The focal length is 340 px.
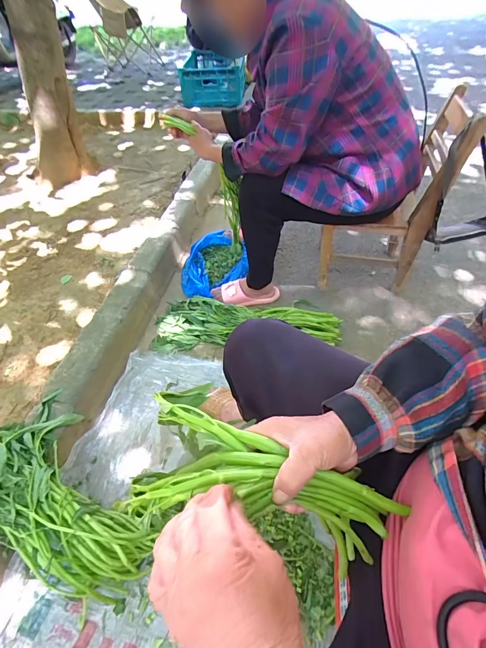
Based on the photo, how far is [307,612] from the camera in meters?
0.638

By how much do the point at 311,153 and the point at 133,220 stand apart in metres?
1.005

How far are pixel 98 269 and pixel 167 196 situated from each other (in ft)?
1.962

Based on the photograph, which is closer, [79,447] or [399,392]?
[399,392]

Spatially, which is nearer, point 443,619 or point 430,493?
point 443,619

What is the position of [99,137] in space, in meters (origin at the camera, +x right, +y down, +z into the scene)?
(-0.897, -1.168, 2.131)

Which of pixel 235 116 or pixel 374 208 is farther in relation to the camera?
pixel 235 116

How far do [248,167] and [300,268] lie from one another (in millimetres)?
546

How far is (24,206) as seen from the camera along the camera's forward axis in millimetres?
1757

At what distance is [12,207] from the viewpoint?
1764 millimetres

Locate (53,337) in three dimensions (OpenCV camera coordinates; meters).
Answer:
(-0.614, 0.044, 1.099)

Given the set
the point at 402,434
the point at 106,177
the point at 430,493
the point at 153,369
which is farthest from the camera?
the point at 106,177

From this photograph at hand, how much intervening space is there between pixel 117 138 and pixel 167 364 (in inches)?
70.35

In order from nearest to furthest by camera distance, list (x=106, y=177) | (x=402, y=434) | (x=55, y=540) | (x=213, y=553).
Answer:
1. (x=213, y=553)
2. (x=402, y=434)
3. (x=55, y=540)
4. (x=106, y=177)

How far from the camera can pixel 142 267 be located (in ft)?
3.803

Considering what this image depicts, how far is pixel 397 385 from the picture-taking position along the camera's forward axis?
321mm

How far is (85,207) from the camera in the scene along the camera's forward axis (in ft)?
5.321

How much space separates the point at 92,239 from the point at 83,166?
0.640 meters

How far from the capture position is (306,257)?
137.2cm

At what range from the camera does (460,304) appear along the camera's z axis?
3.863 ft

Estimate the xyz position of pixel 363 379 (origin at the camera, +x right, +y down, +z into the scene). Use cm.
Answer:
(12.9, 5.9, 36.3)

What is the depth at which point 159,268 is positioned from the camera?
1.204m

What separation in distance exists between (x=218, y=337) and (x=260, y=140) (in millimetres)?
555
